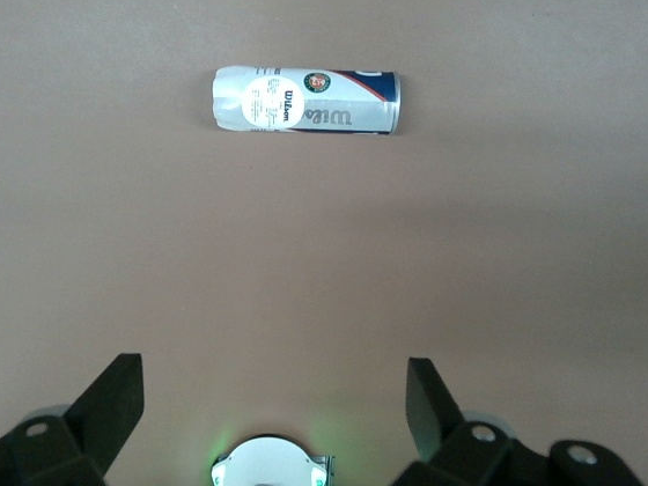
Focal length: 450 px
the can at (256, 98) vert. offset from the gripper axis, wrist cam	Up by 160 mm
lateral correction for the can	Left
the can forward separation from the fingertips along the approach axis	355 mm
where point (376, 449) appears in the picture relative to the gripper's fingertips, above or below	Below
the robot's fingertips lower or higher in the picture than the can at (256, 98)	Lower
